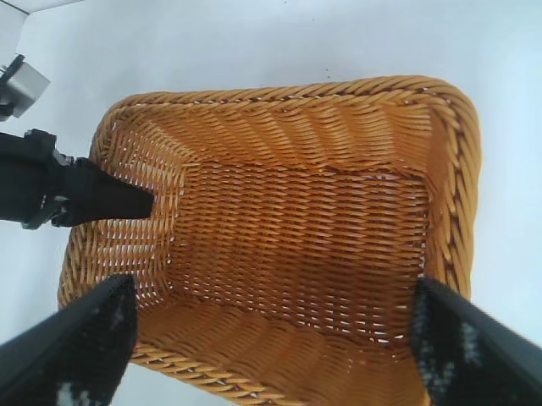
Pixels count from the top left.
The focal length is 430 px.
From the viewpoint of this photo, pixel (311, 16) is 40.4 centimeters away.
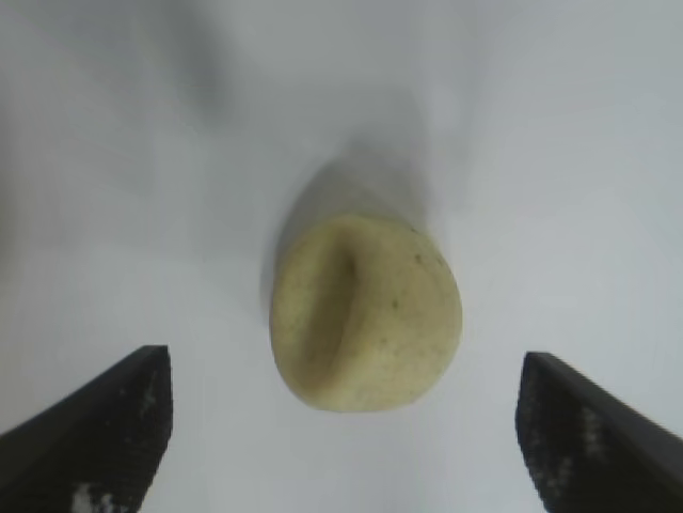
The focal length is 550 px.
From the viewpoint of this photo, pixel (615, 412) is 9.2 centimeters away.
